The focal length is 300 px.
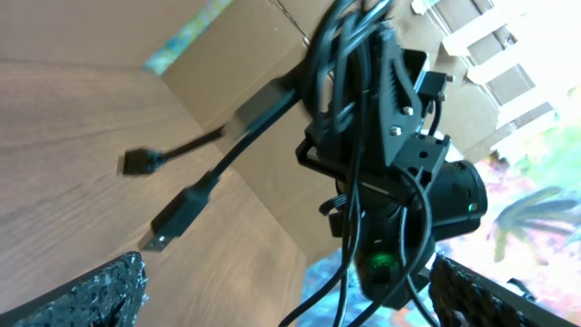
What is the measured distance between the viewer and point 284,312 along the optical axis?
2.402ft

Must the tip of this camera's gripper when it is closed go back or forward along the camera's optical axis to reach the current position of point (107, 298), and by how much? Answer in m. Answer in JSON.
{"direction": "back", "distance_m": 0.019}

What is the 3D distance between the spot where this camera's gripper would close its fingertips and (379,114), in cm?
11.1

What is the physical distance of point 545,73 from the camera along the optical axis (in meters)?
0.772

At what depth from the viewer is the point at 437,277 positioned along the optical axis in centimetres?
9.1

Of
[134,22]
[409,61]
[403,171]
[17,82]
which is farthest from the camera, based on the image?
[134,22]

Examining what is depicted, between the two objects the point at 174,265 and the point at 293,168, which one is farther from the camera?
the point at 293,168

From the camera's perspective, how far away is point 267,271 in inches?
30.78

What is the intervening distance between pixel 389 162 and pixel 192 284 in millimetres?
498

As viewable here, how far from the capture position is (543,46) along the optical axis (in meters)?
0.758

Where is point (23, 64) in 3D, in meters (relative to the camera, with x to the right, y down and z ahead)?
(-0.490, -0.182, 0.534)

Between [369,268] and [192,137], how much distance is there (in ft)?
2.366

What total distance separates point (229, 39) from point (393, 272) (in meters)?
0.810

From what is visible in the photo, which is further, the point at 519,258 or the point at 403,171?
the point at 519,258

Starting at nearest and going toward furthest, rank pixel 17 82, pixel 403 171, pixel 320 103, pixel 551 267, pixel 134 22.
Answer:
1. pixel 320 103
2. pixel 403 171
3. pixel 17 82
4. pixel 134 22
5. pixel 551 267

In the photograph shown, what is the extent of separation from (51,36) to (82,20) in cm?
6.2

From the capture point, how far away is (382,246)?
0.278m

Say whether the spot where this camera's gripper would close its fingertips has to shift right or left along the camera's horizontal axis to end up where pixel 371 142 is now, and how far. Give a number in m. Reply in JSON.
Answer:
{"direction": "right", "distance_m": 0.051}

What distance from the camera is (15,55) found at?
523mm

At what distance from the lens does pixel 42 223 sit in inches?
15.88

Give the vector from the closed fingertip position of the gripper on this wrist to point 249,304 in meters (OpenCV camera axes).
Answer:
(-0.092, 0.275, 0.549)

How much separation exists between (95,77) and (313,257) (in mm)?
826

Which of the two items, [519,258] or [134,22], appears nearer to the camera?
[134,22]

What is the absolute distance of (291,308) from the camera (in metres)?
0.768

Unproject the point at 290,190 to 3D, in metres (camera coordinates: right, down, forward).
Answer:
(-0.005, 0.087, 0.977)

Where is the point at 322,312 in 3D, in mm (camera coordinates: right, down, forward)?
(116, 551, 1086)

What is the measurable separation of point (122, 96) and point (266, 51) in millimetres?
406
